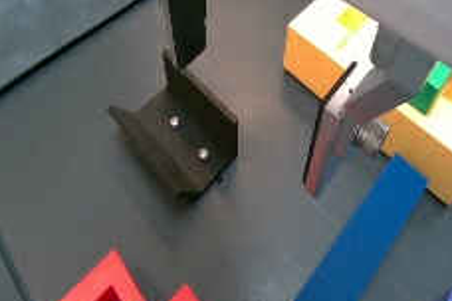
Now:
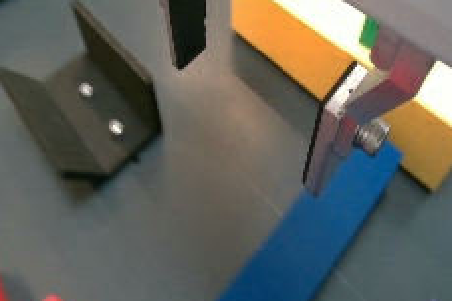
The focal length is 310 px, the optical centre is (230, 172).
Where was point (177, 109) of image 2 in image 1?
[246, 138]
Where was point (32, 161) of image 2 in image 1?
[137, 179]
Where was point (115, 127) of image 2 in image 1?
[203, 154]
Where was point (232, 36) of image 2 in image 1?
[284, 75]
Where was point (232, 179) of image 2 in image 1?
[295, 195]
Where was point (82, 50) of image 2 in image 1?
[161, 84]
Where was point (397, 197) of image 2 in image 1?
[421, 210]
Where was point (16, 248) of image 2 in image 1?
[138, 248]
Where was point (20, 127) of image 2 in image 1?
[123, 151]
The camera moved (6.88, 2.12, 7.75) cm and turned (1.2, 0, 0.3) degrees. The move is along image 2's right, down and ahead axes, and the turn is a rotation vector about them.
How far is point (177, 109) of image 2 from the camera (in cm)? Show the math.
Match in image 1: (246, 138)
Lens distortion: small, but non-square pixels can throw off triangulation
Depth ≈ 29.2 cm
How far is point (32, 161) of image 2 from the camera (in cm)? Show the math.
Match in image 1: (137, 179)
Lens distortion: small
Corrected for the turn = (137, 179) rotated by (-1.2, 0, -0.3) degrees = (137, 186)
Shift in x = 137 - 32 = 105 px
Pixels from centre = 137 - 230 = -93 px
Depth = (focal length × move right - pixels from centre × move ahead) / shift = (310 × 6.88 - (-93) × 7.75) / 105 = (2132.8 - (-720.75)) / 105 = 2853.55 / 105 = 27.2 cm
